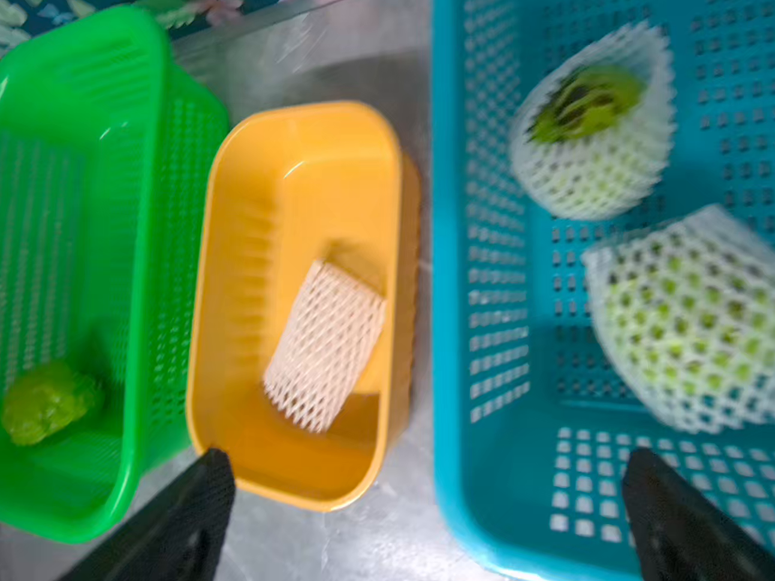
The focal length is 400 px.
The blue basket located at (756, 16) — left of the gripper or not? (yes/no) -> No.
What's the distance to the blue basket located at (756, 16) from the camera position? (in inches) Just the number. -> 9.5
